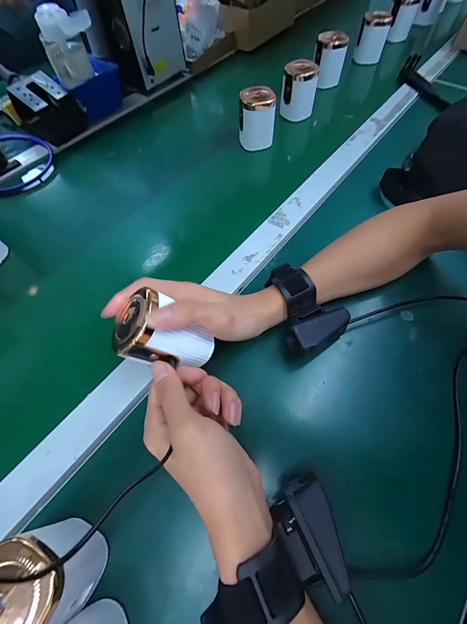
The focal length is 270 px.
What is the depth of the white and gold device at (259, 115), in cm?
45.2
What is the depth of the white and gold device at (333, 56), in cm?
54.5
